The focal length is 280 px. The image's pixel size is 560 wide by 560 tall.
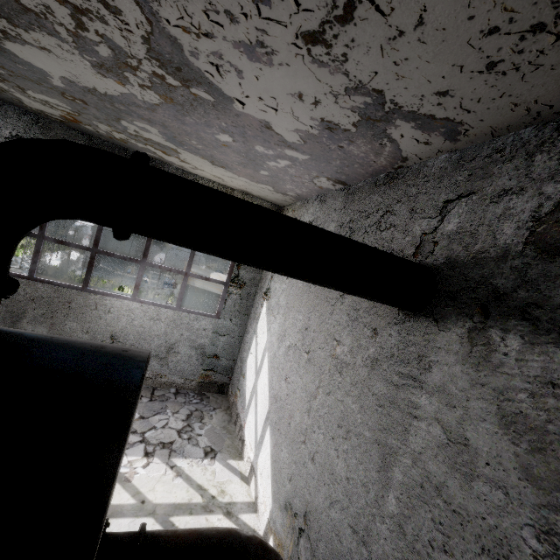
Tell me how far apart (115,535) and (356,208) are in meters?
5.87

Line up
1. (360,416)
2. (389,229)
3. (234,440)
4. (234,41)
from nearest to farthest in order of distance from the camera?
(234,41)
(360,416)
(389,229)
(234,440)

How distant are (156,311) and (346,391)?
682 cm

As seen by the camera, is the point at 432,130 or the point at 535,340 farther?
the point at 432,130

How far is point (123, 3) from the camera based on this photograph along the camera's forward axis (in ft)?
8.65

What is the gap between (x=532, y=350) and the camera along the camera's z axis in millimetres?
2217

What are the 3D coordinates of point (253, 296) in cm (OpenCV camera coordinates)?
(-93, 56, 975)

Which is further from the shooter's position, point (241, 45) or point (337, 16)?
point (241, 45)

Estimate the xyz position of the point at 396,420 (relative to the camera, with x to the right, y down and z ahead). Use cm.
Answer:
(134, 161, 321)

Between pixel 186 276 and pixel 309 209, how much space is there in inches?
177

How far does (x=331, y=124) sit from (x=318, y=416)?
4378 millimetres

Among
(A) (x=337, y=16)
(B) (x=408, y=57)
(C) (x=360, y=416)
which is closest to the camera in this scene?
(A) (x=337, y=16)

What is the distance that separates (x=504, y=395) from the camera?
231cm

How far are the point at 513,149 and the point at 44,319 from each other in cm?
1064

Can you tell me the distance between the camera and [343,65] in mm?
2590

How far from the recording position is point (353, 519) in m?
3.42

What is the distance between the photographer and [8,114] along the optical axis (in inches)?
278

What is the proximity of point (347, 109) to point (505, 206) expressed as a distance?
76.5 inches

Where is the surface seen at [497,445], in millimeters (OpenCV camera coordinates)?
(1762, 1344, 2270)

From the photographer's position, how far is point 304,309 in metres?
6.09

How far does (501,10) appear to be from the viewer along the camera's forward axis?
1.76m

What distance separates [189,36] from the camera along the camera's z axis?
2807 millimetres
